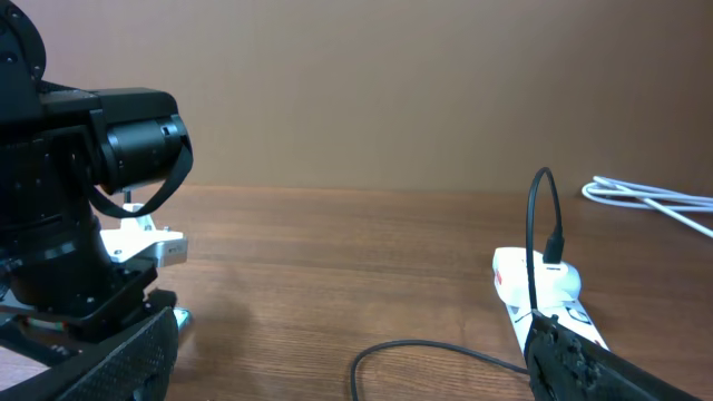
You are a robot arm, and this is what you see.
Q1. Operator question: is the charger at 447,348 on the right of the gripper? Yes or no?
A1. Yes

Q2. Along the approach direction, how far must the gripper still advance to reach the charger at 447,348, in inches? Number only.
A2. 6.5

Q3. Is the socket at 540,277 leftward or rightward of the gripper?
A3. right

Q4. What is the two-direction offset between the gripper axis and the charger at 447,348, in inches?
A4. 3.3 to the right / 7.2 down

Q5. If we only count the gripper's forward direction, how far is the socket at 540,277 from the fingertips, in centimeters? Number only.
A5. 19.1

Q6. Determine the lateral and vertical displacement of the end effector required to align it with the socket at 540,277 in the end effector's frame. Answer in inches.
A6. 6.5 to the right / 4.9 down

